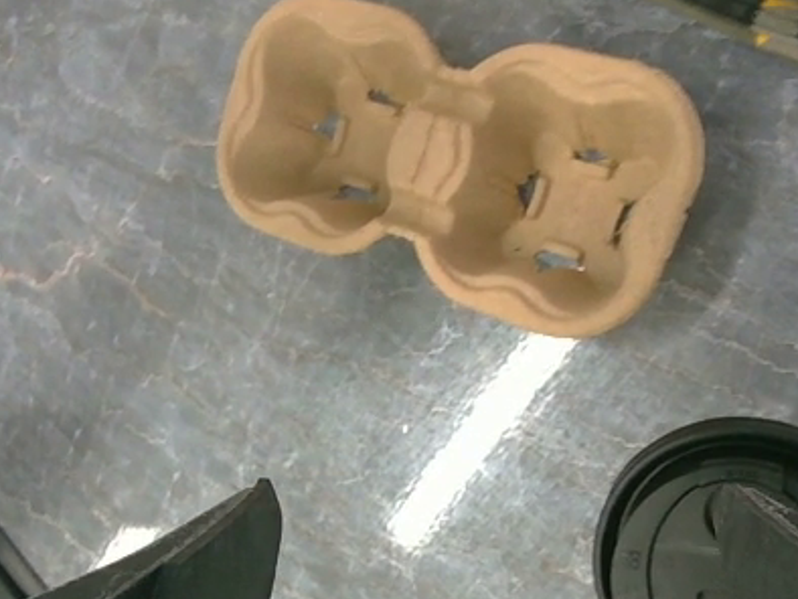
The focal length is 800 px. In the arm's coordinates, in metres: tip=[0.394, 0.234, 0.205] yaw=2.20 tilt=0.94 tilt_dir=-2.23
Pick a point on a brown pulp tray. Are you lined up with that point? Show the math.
Brown pulp tray: at (539, 170)
Where the gripper would land if lowered straight down: (611, 471)
Gap right in the picture ~ -0.051 m
Gap up in the picture ~ 0.122 m
Picture right, in the arm's axes = (cos(yaw), sin(yaw)) = (cos(2.20), sin(2.20)) = (-0.589, 0.808)
Picture up, in the arm's axes = (-sin(yaw), cos(yaw)) = (-0.808, -0.589)
Move = gap right * picture right + gap up * picture up = -0.051 * (-0.589, 0.808) + 0.122 * (-0.808, -0.589) = (-0.069, -0.113) m
Goal = tip + move = (0.394, 0.234) + (-0.069, -0.113) = (0.325, 0.121) m
Distance to move = sqrt((-0.069)**2 + (-0.113)**2) = 0.132 m
Lined up (within 0.02 m)? 0.132 >= 0.02, so no
